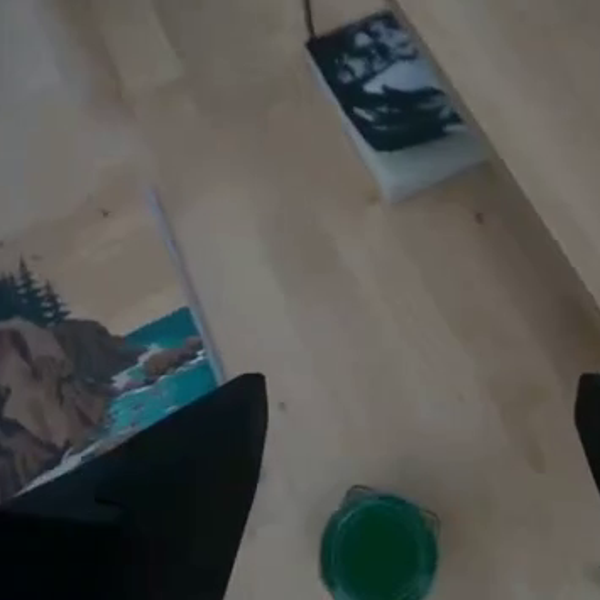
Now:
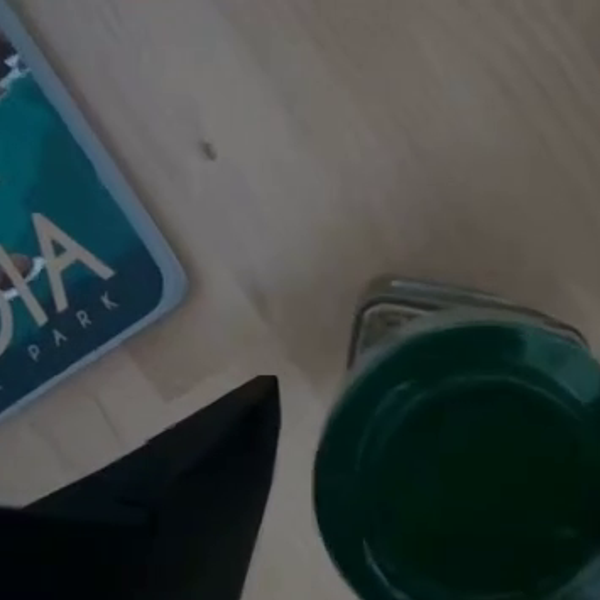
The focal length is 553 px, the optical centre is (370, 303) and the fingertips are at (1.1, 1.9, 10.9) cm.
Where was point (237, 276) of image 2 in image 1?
[284, 478]
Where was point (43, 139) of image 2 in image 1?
[204, 390]
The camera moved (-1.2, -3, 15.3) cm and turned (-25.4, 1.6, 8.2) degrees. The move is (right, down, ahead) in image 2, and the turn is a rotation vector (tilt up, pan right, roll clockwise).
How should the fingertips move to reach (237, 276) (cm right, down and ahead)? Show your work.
Match in image 1: (284, 478)
Lens distortion: small
Corrected for the turn = (284, 478) rotated by (25.4, -1.6, -8.2) degrees = (279, 239)
Disparity in x = 279 - 237 = 42 px
Pixels from centre = 279 - 370 = -91 px
Depth = (focal length × move right - pixels from centre × move ahead) / disparity = (553 × (-1.2) - (-91) × 15.3) / 42 = (-663.6 - (-1392.3)) / 42 = 728.7 / 42 = 17.4 cm
Right of the camera = (x - centre x) × depth / focal length = (237 - 370) × 17.4 / 553 = -4.2 cm
Down from the camera = (y - centre y) × depth / focal length = (276 - 303) × 17.4 / 553 = -0.8 cm
From the fingertips = (right, down, depth) - fingertips = (-4.2, -0.8, 17.4) - (1.1, 1.9, 10.9) = (-5.3, -2.7, 6.5) cm
Is that point where the fingertips would close? no
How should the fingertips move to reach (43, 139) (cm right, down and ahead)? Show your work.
Match in image 1: (204, 390)
Lens distortion: small
Corrected for the turn = (204, 390) rotated by (25.4, -1.6, -8.2) degrees = (180, 166)
Disparity in x = 180 - 43 = 137 px
Pixels from centre = 180 - 370 = -190 px
Depth = (focal length × move right - pixels from centre × move ahead) / disparity = (553 × (-1.2) - (-190) × 15.3) / 137 = (-663.6 - (-2907)) / 137 = 2243.4 / 137 = 16.4 cm
Right of the camera = (x - centre x) × depth / focal length = (43 - 370) × 16.4 / 553 = -9.7 cm
Down from the camera = (y - centre y) × depth / focal length = (139 - 303) × 16.4 / 553 = -4.9 cm
From the fingertips = (right, down, depth) - fingertips = (-9.7, -4.9, 16.4) - (1.1, 1.9, 10.9) = (-10.8, -6.8, 5.5) cm
Is that point where the fingertips would close? no
